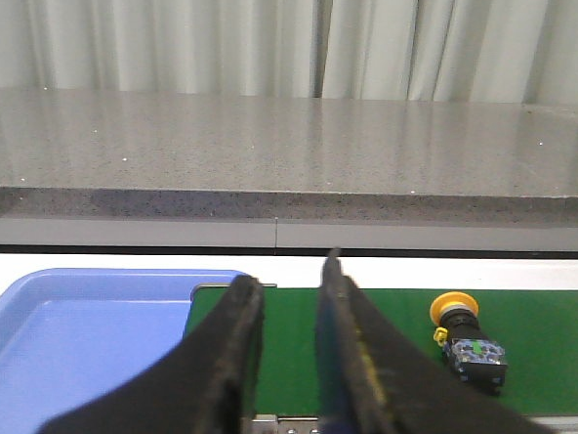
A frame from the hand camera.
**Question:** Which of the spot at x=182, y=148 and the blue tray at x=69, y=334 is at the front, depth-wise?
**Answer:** blue tray at x=69, y=334

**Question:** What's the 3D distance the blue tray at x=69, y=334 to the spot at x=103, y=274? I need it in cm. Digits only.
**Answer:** 7.3

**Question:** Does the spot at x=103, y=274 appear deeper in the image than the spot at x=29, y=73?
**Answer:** no

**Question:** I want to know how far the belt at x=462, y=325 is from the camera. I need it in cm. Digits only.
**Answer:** 37.9

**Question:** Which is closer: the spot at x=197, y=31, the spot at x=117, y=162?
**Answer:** spot at x=117, y=162

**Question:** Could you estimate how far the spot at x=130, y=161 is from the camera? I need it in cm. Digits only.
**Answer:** 69.9

